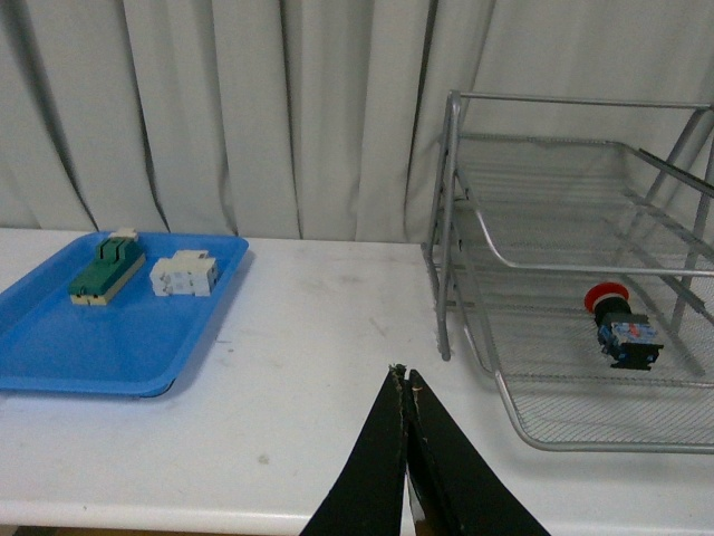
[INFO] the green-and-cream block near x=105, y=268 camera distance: 59.4 centimetres
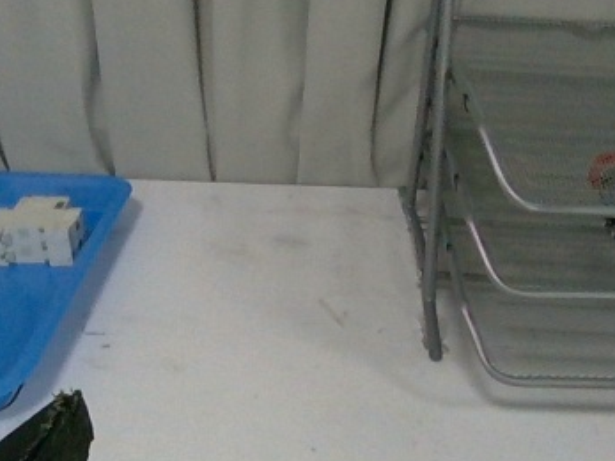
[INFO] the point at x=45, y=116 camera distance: 71.5 centimetres
